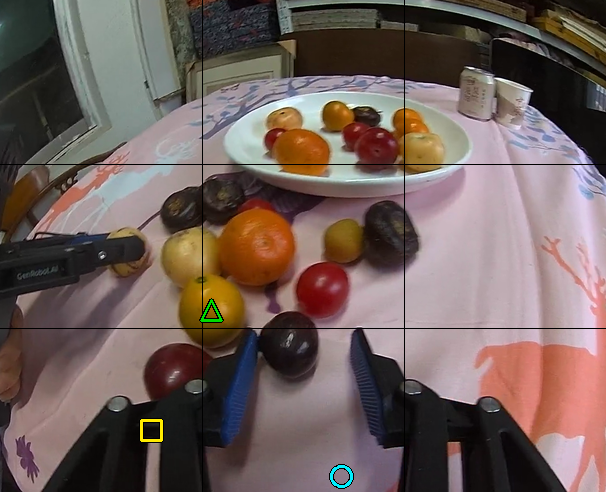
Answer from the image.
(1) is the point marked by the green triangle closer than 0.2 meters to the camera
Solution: Yes
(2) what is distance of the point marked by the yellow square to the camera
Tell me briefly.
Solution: That's 0.056 meters.
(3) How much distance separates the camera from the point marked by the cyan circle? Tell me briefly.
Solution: I'd estimate 0.084 meters.
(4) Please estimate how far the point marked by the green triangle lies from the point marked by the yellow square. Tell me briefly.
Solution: Roughly 0.070 meters.
